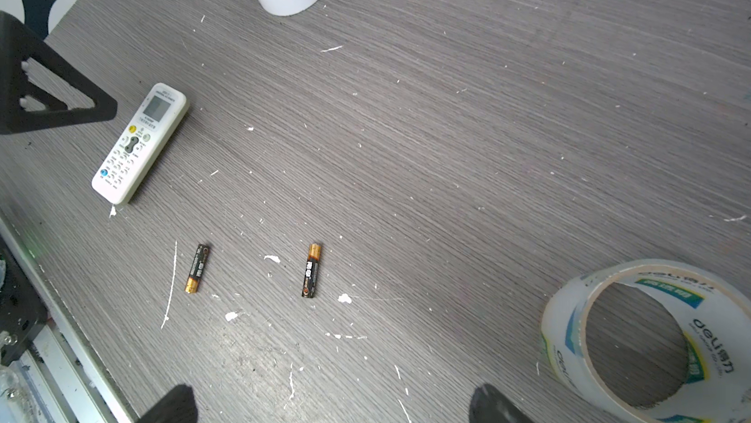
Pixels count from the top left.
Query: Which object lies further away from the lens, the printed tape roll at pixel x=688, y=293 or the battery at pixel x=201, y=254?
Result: The battery sits farther back.
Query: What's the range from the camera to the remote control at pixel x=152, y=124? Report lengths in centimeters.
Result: Depth: 33.1 cm.
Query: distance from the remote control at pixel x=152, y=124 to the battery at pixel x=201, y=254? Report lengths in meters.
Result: Approximately 0.151 m.
